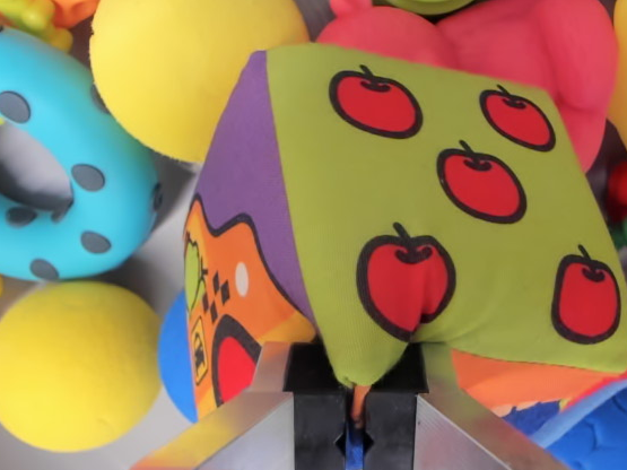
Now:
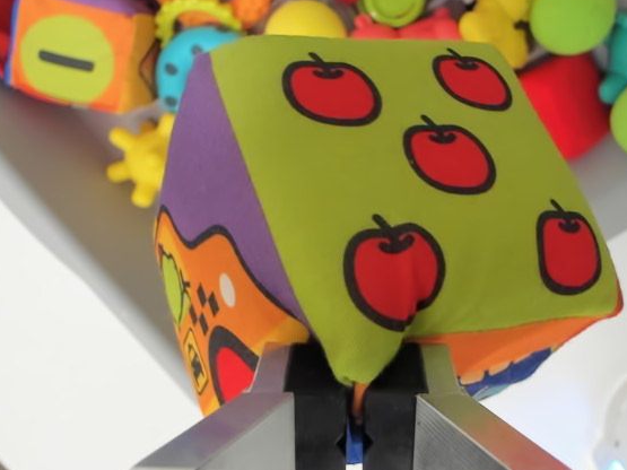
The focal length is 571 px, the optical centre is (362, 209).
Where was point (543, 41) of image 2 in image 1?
out of view
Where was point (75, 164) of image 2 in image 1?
out of view
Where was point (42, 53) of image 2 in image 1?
out of view
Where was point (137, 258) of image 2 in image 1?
out of view
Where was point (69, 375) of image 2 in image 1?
out of view
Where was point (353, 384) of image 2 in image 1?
moved
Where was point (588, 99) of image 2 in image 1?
out of view
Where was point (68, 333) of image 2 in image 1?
out of view
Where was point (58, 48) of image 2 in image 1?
out of view
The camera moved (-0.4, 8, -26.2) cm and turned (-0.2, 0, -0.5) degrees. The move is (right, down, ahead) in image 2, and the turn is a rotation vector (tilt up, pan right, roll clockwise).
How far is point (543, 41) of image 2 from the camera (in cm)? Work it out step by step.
In image 1: out of view, so can't triangulate
Estimated depth ≈ 42.6 cm
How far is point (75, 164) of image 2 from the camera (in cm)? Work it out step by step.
In image 1: out of view, so can't triangulate
Estimated depth ≈ 44.7 cm
